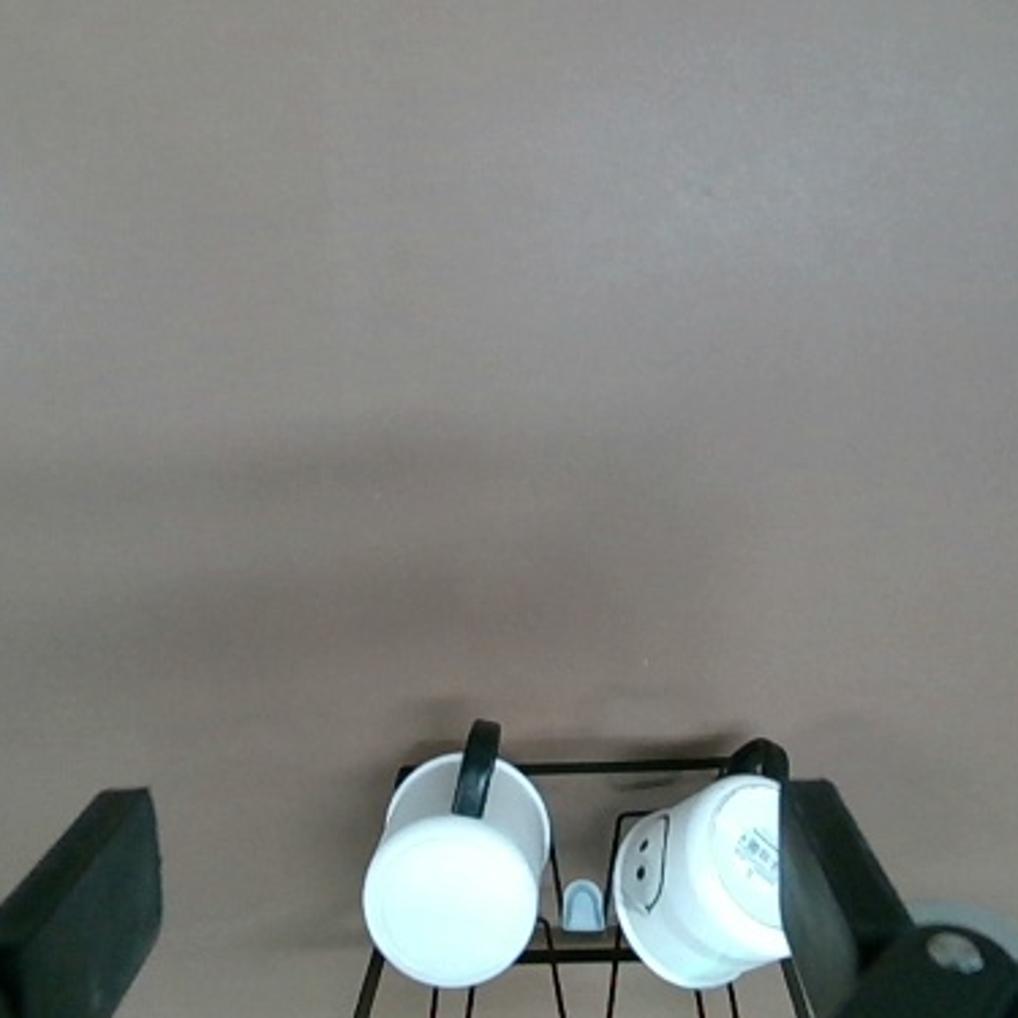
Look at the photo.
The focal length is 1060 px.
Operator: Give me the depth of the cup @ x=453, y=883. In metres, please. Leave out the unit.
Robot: 0.522
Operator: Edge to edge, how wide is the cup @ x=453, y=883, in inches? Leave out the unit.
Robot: 3.3
